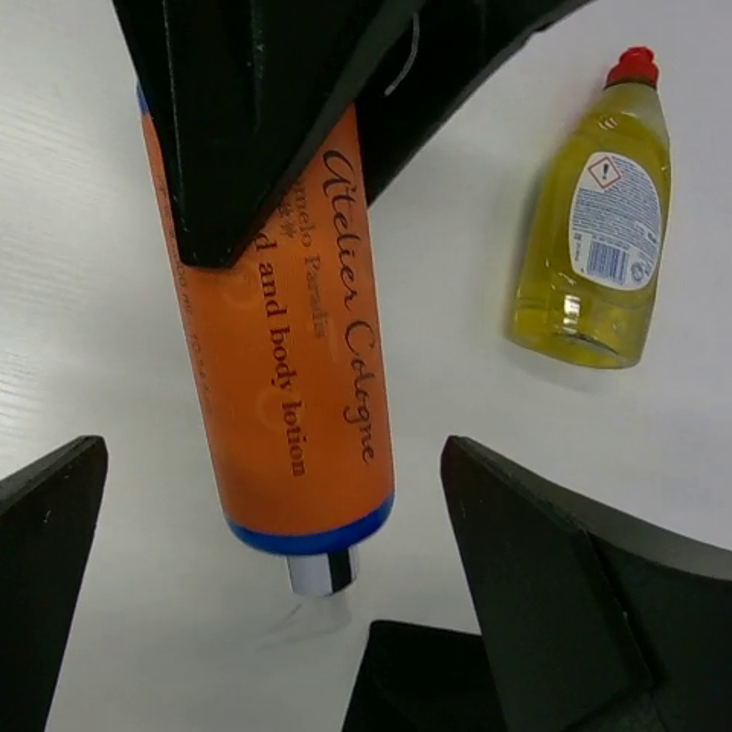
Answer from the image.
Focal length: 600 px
left or right of the gripper, the red cap? Format: JSON

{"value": "right"}

Is the pointing axis of your fingers within 50 mm of the orange bottle? Format: JSON

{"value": true}

What depth does the camera see the red cap at, in millimeters? Format: JSON

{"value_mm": 375}

What distance separates the orange bottle from the camera, in millimeters? Format: JSON

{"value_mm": 147}

